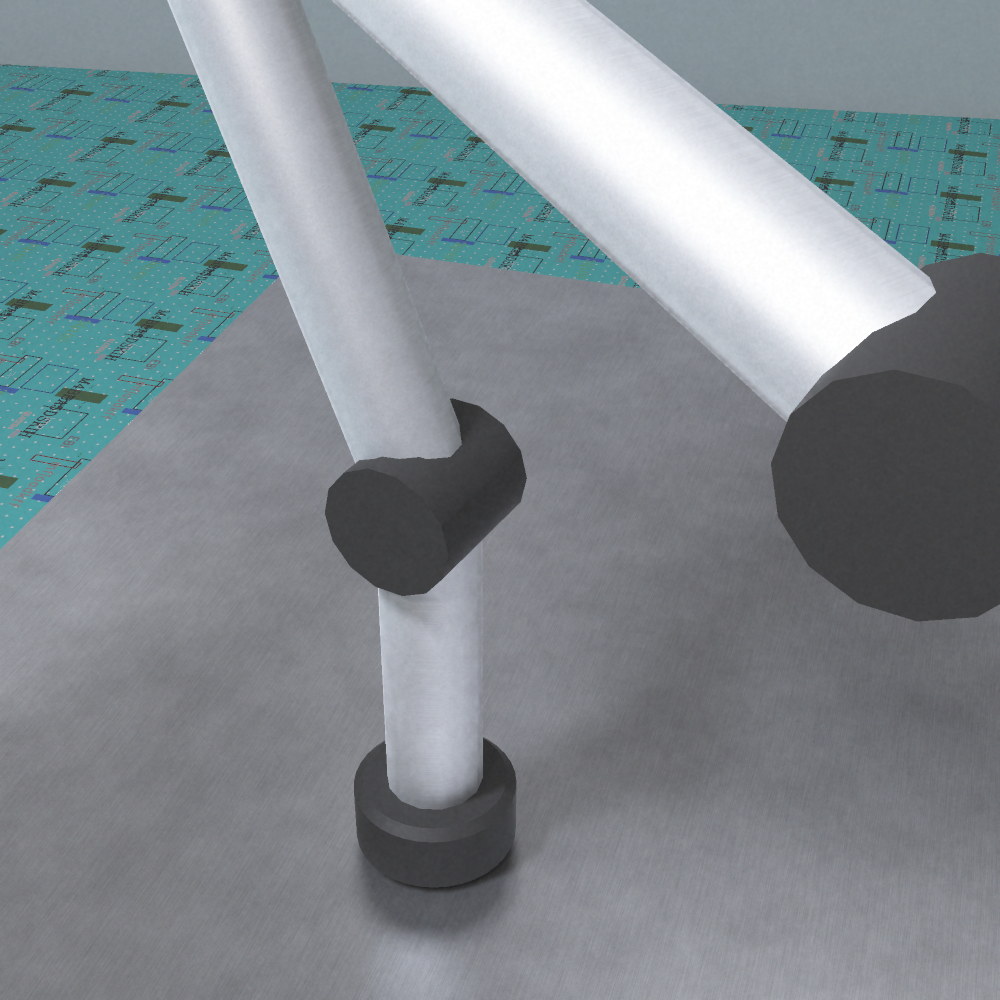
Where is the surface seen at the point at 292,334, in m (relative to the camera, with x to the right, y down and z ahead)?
(-0.147, -0.117, 1.067)

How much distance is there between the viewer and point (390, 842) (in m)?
0.63

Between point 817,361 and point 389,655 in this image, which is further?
point 389,655

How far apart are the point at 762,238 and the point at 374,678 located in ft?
1.59

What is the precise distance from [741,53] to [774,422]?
2.95 metres

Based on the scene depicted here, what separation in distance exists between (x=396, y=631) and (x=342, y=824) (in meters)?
0.13

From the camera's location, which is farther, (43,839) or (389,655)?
(43,839)

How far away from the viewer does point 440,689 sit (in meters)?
0.60

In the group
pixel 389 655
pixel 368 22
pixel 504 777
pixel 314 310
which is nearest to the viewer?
pixel 368 22

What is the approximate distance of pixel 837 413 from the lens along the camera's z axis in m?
0.28

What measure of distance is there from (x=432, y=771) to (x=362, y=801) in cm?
3.9

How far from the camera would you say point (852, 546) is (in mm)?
294

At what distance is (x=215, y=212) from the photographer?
3192mm

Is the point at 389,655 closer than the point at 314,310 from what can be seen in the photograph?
No

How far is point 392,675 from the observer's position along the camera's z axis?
0.60 metres

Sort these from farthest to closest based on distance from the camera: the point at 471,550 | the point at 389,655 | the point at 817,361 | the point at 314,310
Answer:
the point at 389,655 > the point at 471,550 > the point at 314,310 > the point at 817,361

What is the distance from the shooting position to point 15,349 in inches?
105.45

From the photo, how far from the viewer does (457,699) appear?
60.5 centimetres

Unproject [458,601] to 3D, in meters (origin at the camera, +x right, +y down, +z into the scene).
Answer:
(-0.016, 0.039, 0.578)

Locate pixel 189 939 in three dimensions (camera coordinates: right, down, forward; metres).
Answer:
(-0.128, 0.181, 0.621)

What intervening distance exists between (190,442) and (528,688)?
312 millimetres

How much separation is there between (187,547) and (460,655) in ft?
1.00

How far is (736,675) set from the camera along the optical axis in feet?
2.50
